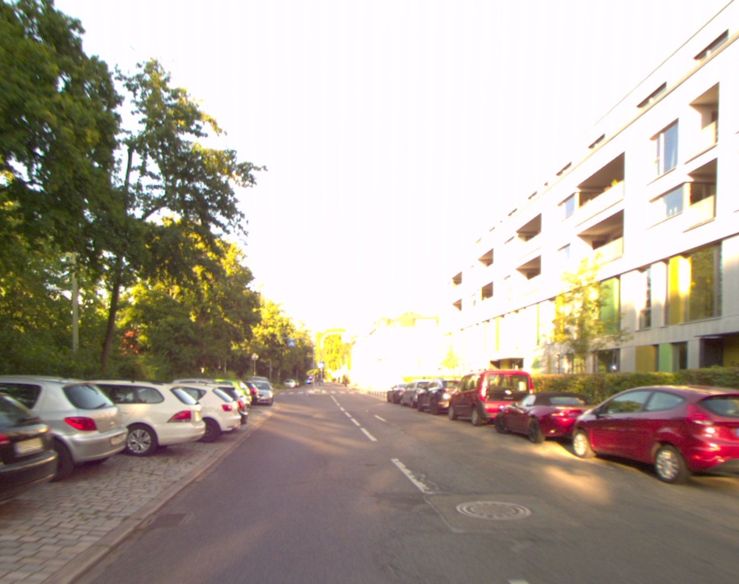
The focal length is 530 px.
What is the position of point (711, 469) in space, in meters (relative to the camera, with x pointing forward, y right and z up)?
(7.42, 4.60, -2.46)

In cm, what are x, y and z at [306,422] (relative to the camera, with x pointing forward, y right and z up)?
(1811, -231, -467)

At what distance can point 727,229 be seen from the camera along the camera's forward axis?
71.9ft

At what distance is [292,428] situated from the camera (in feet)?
55.5

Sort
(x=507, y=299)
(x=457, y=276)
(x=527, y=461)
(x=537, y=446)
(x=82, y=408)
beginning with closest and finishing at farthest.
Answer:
(x=82, y=408) < (x=527, y=461) < (x=537, y=446) < (x=507, y=299) < (x=457, y=276)

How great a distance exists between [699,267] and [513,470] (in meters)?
22.6

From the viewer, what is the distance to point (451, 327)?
52068 mm

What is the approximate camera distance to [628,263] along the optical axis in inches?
1103

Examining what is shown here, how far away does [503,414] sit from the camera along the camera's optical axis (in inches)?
582

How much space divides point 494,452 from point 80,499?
28.6 feet

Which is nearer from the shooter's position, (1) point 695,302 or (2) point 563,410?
(2) point 563,410

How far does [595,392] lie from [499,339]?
23358mm

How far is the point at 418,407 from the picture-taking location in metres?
25.4

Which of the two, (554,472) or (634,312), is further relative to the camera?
(634,312)

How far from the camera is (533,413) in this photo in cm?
1293

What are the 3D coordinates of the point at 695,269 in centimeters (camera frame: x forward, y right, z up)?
(2745, 1517, 73)

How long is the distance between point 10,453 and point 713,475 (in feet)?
28.6

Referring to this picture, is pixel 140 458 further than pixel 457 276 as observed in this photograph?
No

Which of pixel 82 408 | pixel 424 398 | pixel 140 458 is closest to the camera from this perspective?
pixel 82 408

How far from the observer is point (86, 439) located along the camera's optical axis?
7.04 m

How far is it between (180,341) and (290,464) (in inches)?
845

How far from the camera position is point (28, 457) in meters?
5.27

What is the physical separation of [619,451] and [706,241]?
17001 mm
